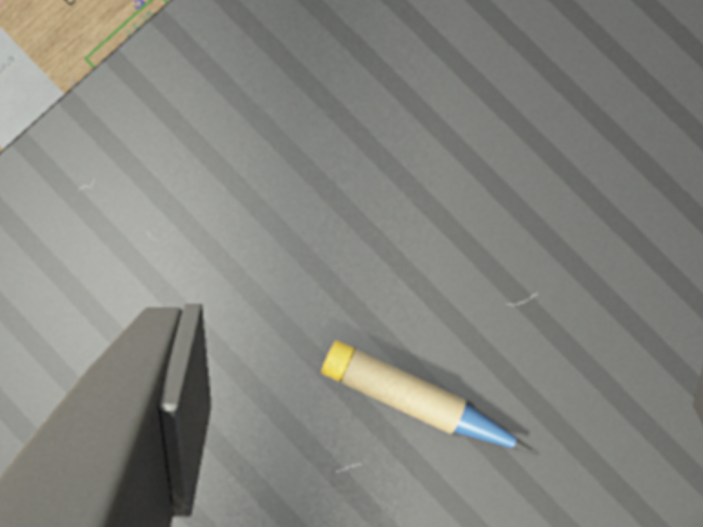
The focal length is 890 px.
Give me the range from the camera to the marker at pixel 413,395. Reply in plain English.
Looking through the camera, the marker at pixel 413,395 is about 397 millimeters away.

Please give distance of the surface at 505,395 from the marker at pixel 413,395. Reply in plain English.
Straight-line distance, the surface at 505,395 to the marker at pixel 413,395: 48 millimeters.

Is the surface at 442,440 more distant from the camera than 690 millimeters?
no

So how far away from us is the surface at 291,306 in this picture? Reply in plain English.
The surface at 291,306 sits 417 millimeters from the camera.

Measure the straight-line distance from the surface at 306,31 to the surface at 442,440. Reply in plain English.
The distance separating the surface at 306,31 and the surface at 442,440 is roughly 207 millimeters.

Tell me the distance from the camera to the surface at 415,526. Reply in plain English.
In this image, the depth of the surface at 415,526 is roughly 406 millimeters.

